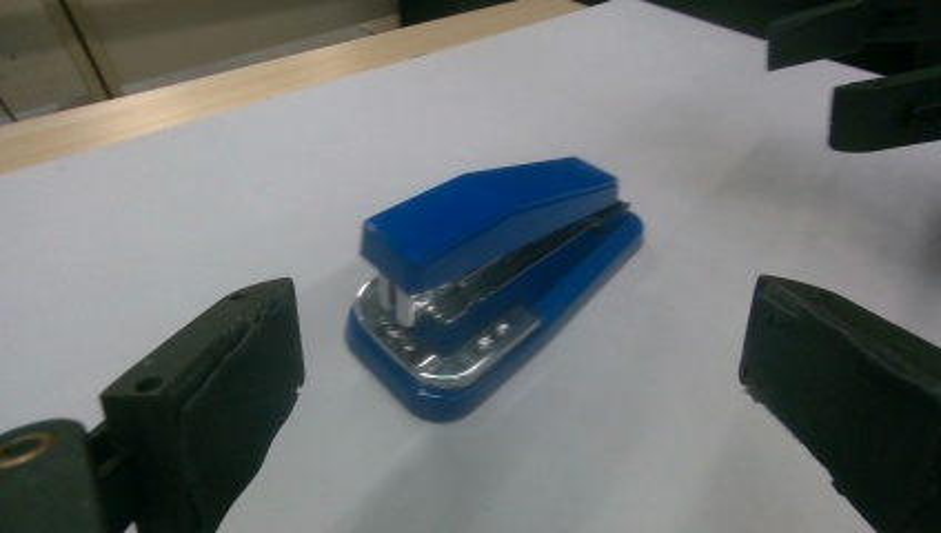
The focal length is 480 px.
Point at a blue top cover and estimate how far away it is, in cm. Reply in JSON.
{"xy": [442, 234], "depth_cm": 13.3}
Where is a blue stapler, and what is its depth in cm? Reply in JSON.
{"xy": [496, 249], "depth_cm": 14.8}
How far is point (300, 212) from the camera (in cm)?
22.2
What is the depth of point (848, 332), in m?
0.071
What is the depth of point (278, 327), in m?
0.082
